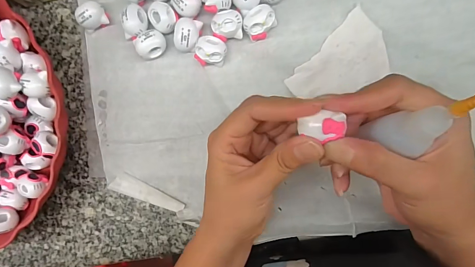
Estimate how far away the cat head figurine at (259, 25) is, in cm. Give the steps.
Edges: (260, 4), (260, 40)
Physical size ≈ 2.9 cm
Size in pixels = 40 - 4 = 36 px
Focal length ≈ 310 px
Depth = focal length * physical size / size in pixels = 310 * 2.9 / 36 = 25.0 cm
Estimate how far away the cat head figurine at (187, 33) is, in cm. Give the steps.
Edges: (191, 18), (181, 52)
Physical size ≈ 2.9 cm
Size in pixels = sqrt((191 - 181)^2 + (52 - 18)^2) = 35 px
Depth = focal length * physical size / size in pixels = 310 * 2.9 / 35 = 25.7 cm
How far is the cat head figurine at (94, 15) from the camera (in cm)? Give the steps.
Edges: (76, 22), (104, 10)
Physical size ≈ 2.6 cm
Size in pixels = sqrt((104 - 76)^2 + (22 - 10)^2) = 30 px
Depth = focal length * physical size / size in pixels = 310 * 2.6 / 30 = 26.9 cm
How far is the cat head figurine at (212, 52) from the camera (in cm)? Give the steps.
Edges: (194, 50), (227, 50)
Physical size ≈ 2.7 cm
Size in pixels = 227 - 194 = 33 px
Depth = focal length * physical size / size in pixels = 310 * 2.7 / 33 = 25.4 cm
